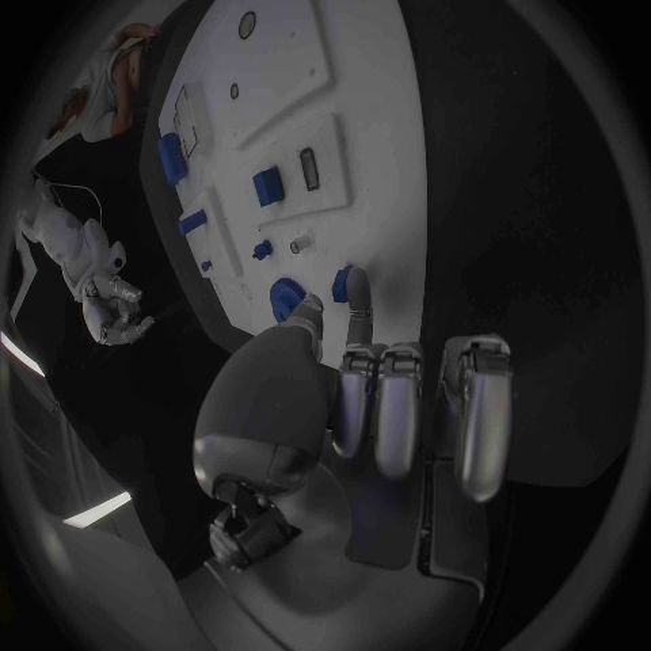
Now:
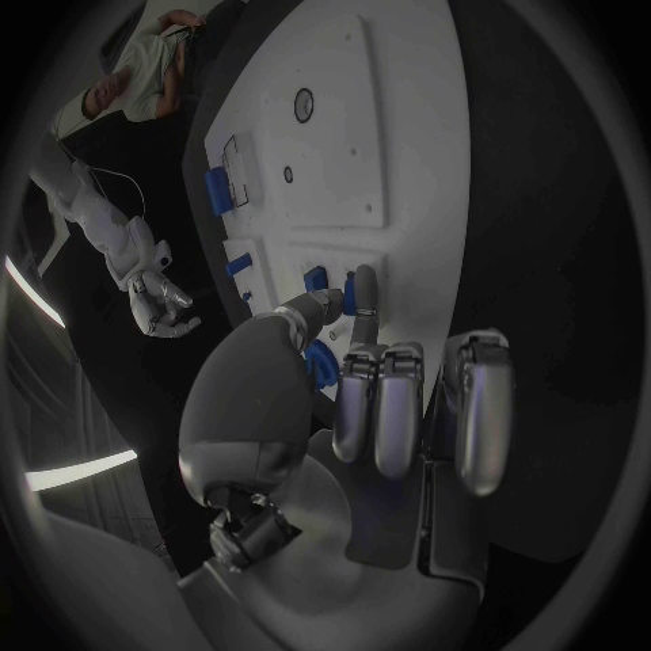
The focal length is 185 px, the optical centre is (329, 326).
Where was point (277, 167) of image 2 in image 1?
[224, 95]
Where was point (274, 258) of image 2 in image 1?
[228, 200]
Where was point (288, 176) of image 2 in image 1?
[234, 93]
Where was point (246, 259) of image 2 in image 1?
[200, 217]
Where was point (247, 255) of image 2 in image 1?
[201, 212]
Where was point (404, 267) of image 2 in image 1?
[359, 119]
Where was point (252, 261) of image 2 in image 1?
[207, 216]
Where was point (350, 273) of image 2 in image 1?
[302, 151]
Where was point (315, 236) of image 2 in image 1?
[264, 143]
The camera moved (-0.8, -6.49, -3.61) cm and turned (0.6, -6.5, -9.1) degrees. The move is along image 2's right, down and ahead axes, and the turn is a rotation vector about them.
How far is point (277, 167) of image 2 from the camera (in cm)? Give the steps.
Same point in image 1: (224, 95)
Lens distortion: too large to triangulate
Estimated depth ~ 14.7 cm
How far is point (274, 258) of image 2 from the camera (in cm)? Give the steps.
Same point in image 1: (228, 200)
Lens distortion: too large to triangulate
Estimated depth ~ 23.5 cm
